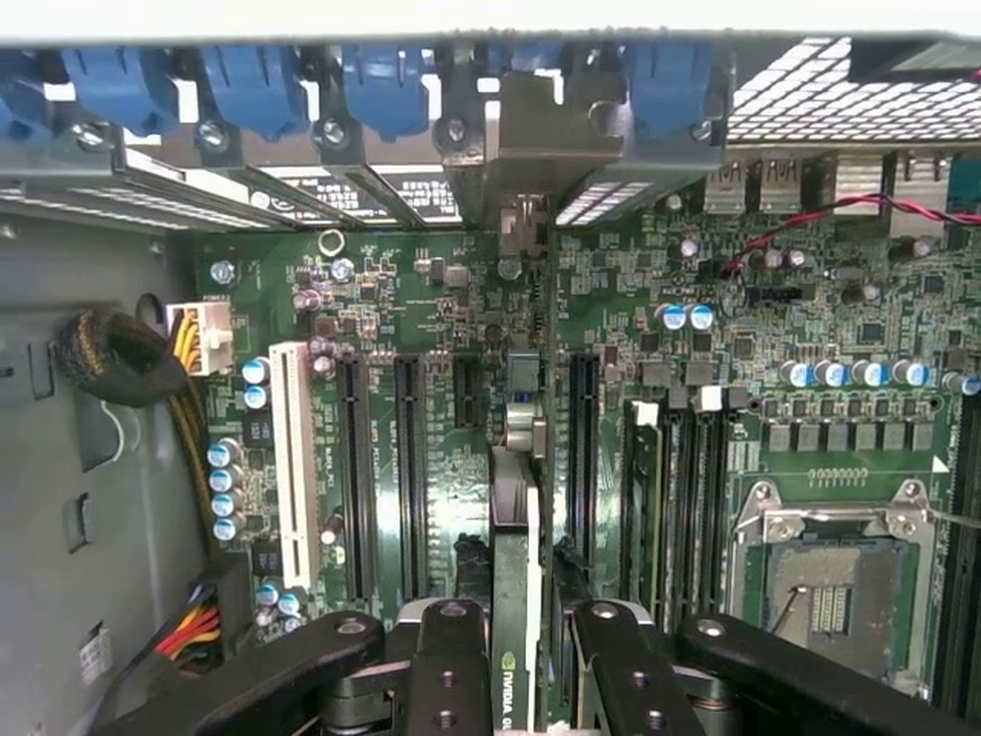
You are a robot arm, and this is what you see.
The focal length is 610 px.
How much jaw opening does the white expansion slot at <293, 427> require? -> Measured across, the white expansion slot at <293, 427> comes to 1.2 cm.
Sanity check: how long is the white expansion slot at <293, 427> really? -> Judging from the image, the white expansion slot at <293, 427> is about 8.7 cm long.
